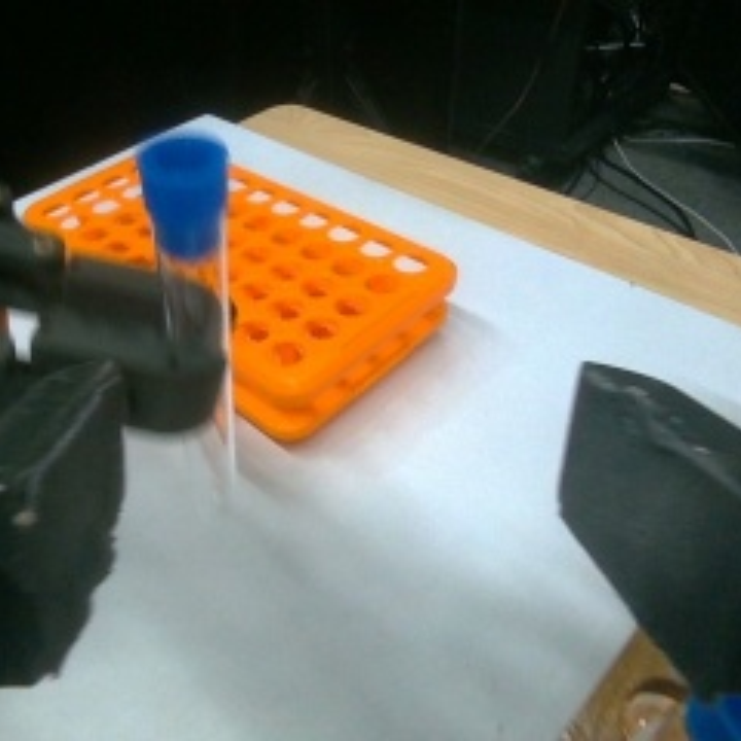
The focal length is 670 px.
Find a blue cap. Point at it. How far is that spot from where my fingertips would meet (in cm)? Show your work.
Where the fingertips would meet: at (329, 408), depth ≈ 11.2 cm
Blue cap: at (183, 159), depth ≈ 11.7 cm
Forward = object depth - fingertip depth = 11.7 - 11.2 = 0.5 cm
Right of the fingertips ≈ -2.5 cm
Down from the fingertips ≈ -4.3 cm
Straight-line distance = sqrt(forward^2 + right^2 + down^2) = sqrt(0.5^2 + (-2.5)^2 + (-4.3)^2) = 5.0 cm
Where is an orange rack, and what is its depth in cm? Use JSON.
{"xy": [338, 288], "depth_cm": 32.9}
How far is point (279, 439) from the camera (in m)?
0.310
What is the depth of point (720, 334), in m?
0.349
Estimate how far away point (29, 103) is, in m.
1.076
